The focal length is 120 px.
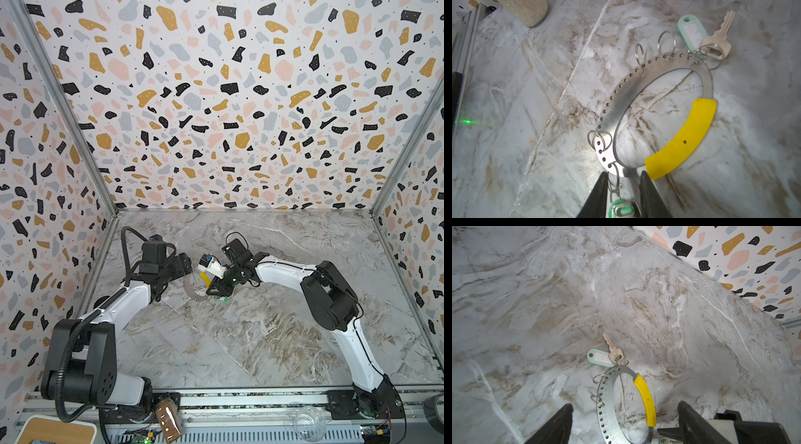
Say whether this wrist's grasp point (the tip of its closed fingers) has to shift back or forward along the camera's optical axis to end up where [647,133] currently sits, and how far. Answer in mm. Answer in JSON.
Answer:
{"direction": "forward", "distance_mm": 24}

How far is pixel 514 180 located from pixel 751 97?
0.264m

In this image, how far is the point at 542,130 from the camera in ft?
0.521

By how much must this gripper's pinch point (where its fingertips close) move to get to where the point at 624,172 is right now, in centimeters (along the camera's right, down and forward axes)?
(0.2, 0.7, 2.1)

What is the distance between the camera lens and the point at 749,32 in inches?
4.47

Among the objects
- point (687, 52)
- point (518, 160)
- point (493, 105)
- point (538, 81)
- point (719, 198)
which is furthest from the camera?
point (493, 105)

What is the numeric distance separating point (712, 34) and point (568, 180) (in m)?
0.207

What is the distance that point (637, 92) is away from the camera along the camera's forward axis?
0.131 m

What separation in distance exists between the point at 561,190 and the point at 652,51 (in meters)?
0.174

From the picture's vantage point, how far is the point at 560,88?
0.168 metres

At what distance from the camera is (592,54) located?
6.54 inches

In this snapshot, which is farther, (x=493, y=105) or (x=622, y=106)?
(x=493, y=105)

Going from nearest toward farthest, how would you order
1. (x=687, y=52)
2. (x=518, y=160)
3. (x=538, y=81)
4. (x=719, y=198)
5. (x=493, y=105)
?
(x=719, y=198) → (x=687, y=52) → (x=518, y=160) → (x=538, y=81) → (x=493, y=105)

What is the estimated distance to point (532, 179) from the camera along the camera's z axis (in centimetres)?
14.5

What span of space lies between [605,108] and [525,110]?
5.13 inches

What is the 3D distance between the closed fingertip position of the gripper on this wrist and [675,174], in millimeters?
46

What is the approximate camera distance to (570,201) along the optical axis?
0.409 ft

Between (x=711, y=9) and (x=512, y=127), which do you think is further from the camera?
(x=512, y=127)

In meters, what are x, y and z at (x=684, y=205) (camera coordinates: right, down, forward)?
(0.048, 0.072, 0.096)

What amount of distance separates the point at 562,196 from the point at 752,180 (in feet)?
0.547

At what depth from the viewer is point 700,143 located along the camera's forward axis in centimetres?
10.4

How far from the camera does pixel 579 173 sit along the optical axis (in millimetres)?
129

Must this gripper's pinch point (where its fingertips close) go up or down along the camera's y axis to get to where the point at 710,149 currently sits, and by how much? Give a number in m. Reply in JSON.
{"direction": "up", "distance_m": 0.018}

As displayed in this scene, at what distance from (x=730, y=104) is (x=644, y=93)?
0.075 meters

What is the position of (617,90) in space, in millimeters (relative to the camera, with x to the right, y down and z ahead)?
(-7, -18, 140)

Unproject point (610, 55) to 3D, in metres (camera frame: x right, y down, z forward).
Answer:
(-0.017, -0.062, 0.156)
